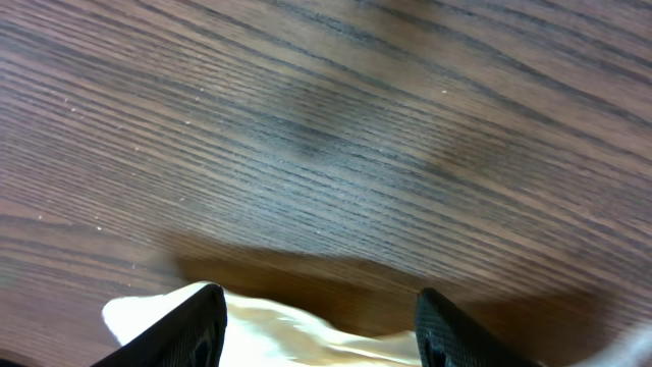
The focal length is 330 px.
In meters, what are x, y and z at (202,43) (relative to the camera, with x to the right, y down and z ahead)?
(-0.038, -0.044, 0.104)

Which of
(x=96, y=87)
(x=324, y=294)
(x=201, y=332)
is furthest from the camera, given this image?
(x=324, y=294)

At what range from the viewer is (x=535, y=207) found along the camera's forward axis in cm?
11.3

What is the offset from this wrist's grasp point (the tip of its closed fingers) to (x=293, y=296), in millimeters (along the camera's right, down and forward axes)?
(-14, 21, 68)

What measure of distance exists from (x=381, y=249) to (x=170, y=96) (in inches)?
3.90

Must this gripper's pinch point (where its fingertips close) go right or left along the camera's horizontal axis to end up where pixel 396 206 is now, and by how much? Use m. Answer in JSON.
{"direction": "right", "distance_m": 0.028}

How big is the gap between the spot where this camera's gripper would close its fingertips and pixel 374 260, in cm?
5.1

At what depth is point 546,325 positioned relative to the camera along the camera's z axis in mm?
143

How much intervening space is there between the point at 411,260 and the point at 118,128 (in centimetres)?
12.8

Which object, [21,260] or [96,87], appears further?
[21,260]

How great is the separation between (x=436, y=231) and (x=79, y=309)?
22.5 cm

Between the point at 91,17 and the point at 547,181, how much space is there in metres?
0.158

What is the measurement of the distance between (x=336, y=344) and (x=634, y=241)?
5.01 inches

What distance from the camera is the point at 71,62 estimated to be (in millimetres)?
116

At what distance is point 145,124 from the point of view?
4.90 inches

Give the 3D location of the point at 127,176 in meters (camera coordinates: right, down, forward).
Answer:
(-0.083, -0.002, 0.140)

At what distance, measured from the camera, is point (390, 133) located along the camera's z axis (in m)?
0.108

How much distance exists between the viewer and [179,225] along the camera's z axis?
15.1 centimetres

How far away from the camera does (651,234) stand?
11.1 centimetres

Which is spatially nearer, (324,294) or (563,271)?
(563,271)

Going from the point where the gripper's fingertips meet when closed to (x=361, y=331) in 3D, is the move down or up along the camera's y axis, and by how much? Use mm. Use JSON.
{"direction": "down", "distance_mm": 42}

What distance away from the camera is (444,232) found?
0.414 ft

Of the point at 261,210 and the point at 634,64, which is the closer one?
the point at 634,64

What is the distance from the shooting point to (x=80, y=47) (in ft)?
0.367

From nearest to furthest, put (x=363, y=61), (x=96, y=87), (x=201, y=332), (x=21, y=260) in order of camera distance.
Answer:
(x=201, y=332)
(x=363, y=61)
(x=96, y=87)
(x=21, y=260)

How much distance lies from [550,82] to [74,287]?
255 mm

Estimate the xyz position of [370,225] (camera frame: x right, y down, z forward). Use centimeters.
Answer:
(1.9, 1.7, 13.1)
